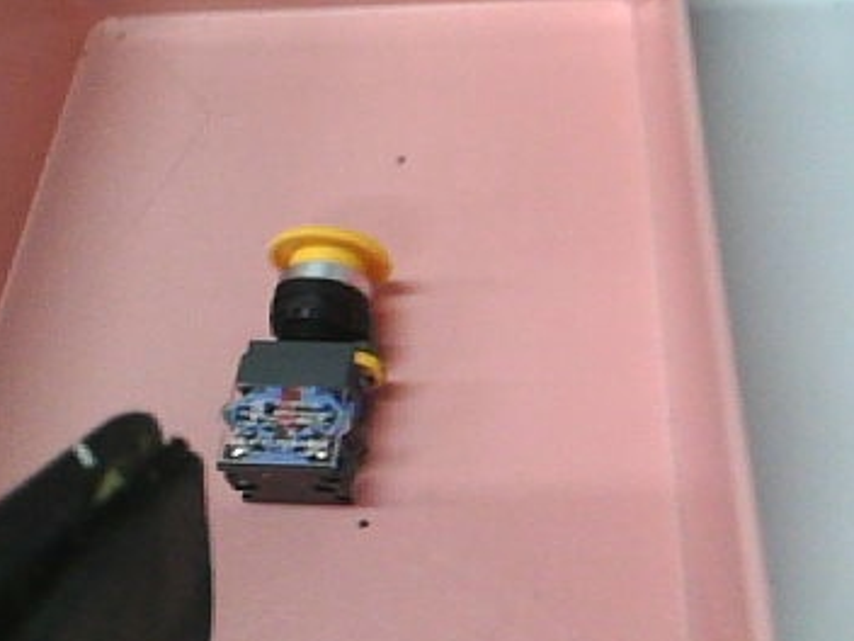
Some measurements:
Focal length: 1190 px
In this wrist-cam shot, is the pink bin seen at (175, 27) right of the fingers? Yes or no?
No
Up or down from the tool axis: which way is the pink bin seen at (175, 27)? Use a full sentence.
In the end effector's frame, the vertical direction toward the pink bin seen at (175, 27) is down.
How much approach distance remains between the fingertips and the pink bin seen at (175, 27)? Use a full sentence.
Moving straight along its axis, the tool tip reaches the level of the pink bin seen at (175, 27) after 364 mm.
